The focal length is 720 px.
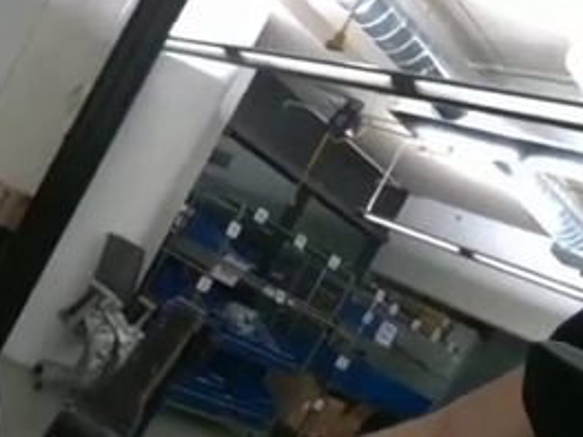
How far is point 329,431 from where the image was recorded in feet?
19.530

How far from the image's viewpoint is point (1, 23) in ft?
16.965

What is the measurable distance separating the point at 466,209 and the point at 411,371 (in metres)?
1.387

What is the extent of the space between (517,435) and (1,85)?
527.4cm

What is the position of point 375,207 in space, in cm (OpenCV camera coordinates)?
(68.4, -8.7, 618.0)

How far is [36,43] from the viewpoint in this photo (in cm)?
530.8

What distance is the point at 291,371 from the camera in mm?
5989

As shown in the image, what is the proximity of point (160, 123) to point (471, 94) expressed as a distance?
299.5 cm

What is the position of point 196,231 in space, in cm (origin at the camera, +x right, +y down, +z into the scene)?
(-79.2, 11.1, 584.0)

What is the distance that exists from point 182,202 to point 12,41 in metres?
1.776

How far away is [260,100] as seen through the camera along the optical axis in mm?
5974

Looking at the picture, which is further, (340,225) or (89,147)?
(340,225)

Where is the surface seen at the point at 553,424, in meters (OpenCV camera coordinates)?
(0.036, 0.029, 0.104)

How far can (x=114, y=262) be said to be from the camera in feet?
18.042

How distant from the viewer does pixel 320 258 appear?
6.114m

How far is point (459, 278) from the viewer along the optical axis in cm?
580.1

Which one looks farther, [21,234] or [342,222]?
[342,222]

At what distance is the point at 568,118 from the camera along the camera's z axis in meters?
2.759

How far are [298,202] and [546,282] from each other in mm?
2008

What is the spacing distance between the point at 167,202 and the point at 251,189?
73.9 cm
